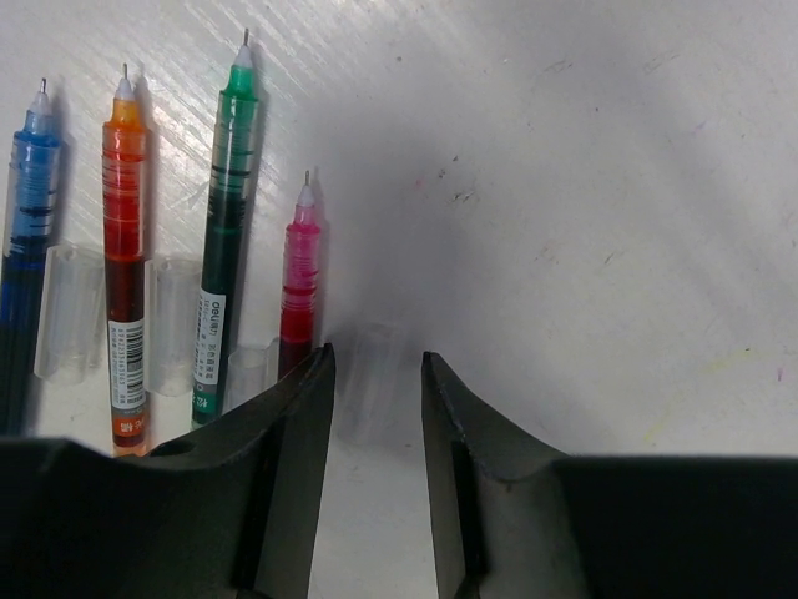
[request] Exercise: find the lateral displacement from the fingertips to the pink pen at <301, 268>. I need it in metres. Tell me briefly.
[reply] Approximately 0.02 m left.
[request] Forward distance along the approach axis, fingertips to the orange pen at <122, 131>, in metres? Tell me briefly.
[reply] Something like 0.02 m.
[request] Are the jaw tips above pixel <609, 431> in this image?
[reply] Yes.
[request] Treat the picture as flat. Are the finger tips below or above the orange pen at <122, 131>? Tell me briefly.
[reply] The finger tips appear below the orange pen at <122, 131> in the picture.
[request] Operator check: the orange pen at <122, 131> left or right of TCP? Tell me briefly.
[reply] Should be left.
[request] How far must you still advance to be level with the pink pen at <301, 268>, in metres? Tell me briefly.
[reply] Roughly 0.01 m ahead of the tips.
